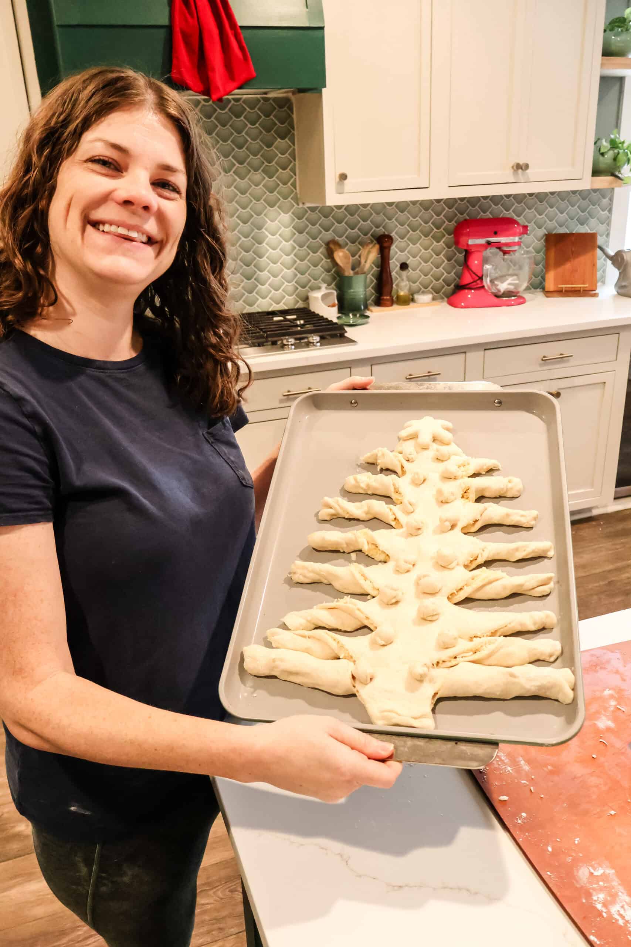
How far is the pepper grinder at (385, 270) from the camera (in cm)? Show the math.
Opposite edges: (384, 233), (385, 307)
Real span across the line of sight ≈ 35.2 cm
Span in the image = √((385 - 384)² + (307 - 233)²) = 74 px
Focal length ≈ 700 px
Distance = focal length · real span / span in the image = 700 · 35.2 / 74 = 333.0 cm
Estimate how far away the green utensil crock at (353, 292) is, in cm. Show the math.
Opposite edges: (353, 274), (353, 314)
Real span across the line of sight ≈ 18.3 cm
Span in the image = 314 - 274 = 40 px
Distance = focal length · real span / span in the image = 700 · 18.3 / 40 = 320.2 cm
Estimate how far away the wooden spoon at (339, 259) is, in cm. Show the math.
Opposite edges: (330, 239), (352, 275)
Real span across the line of sight ≈ 19.1 cm
Span in the image = √((352 - 330)² + (275 - 239)²) = 42 px
Distance = focal length · real span / span in the image = 700 · 19.1 / 42 = 318.3 cm
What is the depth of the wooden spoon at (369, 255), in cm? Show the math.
Opposite edges: (376, 242), (357, 272)
Real span across the line of sight ≈ 16.4 cm
Span in the image = √((376 - 357)² + (272 - 242)²) = 36 px
Distance = focal length · real span / span in the image = 700 · 16.4 / 36 = 318.9 cm
